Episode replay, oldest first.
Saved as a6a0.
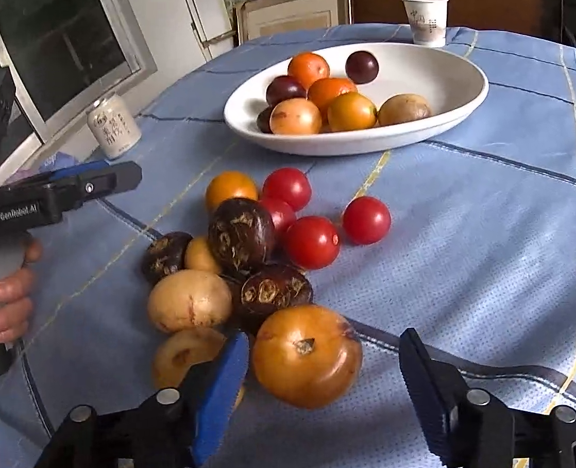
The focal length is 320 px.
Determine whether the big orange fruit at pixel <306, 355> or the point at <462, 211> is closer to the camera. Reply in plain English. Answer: Looks like the big orange fruit at pixel <306, 355>.
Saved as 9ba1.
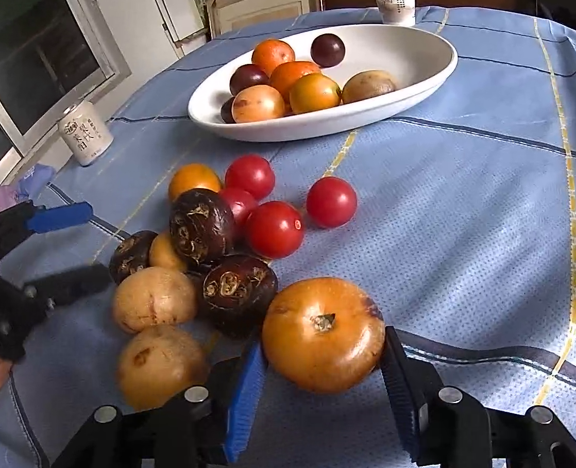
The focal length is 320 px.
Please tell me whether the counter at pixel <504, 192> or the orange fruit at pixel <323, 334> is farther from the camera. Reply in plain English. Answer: The counter is the farther one.
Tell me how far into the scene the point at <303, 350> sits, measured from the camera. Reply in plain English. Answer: Estimated at 9.8 cm.
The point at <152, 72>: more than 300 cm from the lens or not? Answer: Nope
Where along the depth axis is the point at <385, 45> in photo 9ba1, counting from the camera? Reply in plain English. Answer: Around 30.5 cm.
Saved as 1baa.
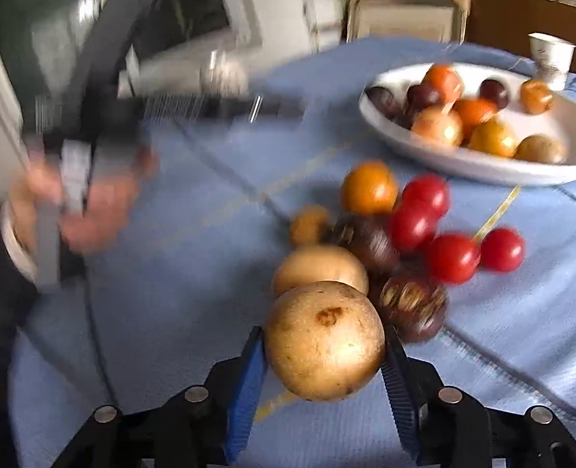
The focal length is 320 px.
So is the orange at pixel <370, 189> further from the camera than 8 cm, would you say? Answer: Yep
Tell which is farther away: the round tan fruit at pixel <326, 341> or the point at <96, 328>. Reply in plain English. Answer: The point at <96, 328> is deeper.
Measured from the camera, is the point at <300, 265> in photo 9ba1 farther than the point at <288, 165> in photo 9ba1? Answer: Nope
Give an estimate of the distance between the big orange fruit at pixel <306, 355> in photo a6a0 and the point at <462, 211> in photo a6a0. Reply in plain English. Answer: Estimated: 13.4 cm.
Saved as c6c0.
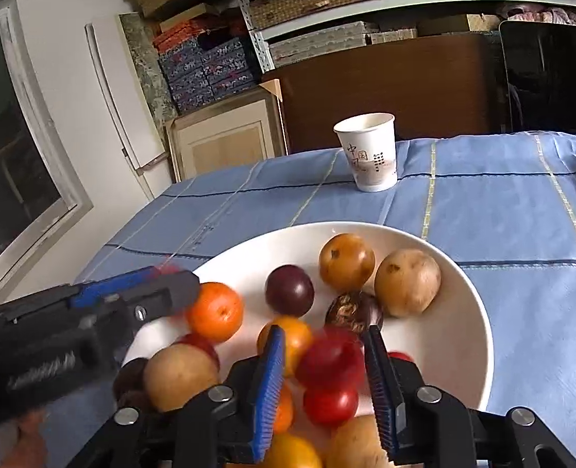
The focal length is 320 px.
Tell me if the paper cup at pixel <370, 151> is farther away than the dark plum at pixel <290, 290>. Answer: Yep
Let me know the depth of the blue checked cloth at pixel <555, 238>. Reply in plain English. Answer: It's about 20.6 cm away.
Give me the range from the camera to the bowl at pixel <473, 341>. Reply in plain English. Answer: The depth is 14.3 cm.
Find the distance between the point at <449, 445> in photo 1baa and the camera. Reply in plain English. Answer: Depth: 5.4 cm.
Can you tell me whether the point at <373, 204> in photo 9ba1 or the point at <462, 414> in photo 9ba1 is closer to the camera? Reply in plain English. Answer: Going with the point at <462, 414> in photo 9ba1.
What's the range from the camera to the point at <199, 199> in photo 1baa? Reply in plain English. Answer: I'd say 28.9 cm.
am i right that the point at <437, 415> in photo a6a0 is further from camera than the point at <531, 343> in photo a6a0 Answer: Nope
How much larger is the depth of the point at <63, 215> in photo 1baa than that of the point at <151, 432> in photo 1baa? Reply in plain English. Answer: Around 10.0 cm, I think.
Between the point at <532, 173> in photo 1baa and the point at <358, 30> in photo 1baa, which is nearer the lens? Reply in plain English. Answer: The point at <532, 173> in photo 1baa sits closer.
